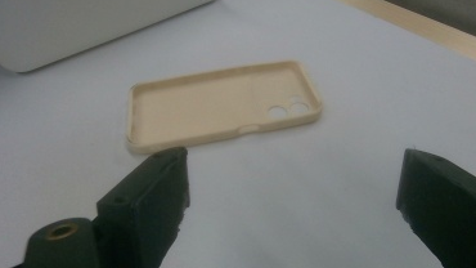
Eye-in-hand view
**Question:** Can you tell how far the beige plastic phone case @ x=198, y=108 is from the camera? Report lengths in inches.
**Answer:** About 10.1 in.

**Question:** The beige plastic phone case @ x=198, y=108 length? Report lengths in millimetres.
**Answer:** About 170 mm.

